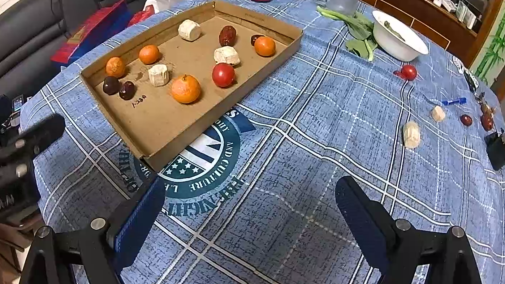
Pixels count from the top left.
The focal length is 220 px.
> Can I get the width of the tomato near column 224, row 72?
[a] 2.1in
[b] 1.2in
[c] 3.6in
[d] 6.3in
[b] 1.2in
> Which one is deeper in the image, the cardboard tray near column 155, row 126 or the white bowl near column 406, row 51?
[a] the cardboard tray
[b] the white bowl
[b] the white bowl
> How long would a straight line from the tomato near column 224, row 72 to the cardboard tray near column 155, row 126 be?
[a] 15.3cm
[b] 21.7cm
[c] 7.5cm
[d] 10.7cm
[d] 10.7cm
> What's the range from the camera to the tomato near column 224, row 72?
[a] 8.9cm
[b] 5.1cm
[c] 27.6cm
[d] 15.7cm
[c] 27.6cm
